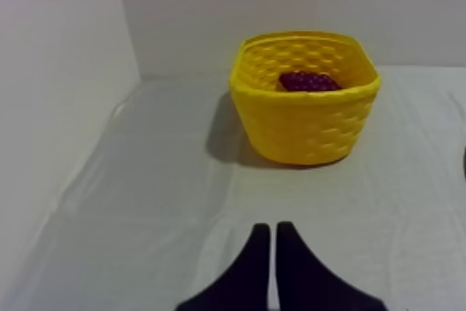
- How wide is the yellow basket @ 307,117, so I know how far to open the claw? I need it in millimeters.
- 174 millimeters
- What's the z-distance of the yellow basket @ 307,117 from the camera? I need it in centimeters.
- 37.3 centimeters
